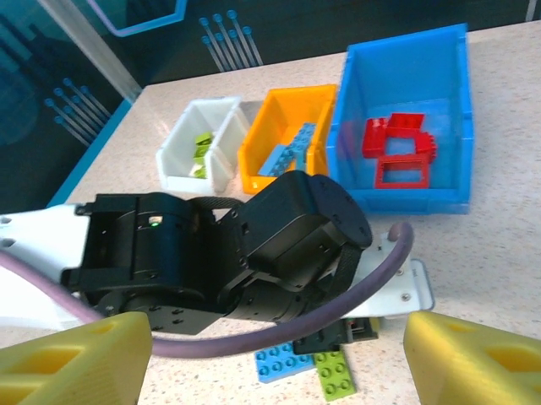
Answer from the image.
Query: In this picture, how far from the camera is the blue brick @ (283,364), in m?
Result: 0.358 m
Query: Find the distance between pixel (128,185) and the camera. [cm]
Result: 69.3 cm
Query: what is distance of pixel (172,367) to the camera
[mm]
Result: 425 mm
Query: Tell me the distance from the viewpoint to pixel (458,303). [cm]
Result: 34.7 cm
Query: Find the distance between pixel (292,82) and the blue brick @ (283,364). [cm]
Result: 53.8 cm
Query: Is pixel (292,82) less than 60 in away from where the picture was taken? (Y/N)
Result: Y
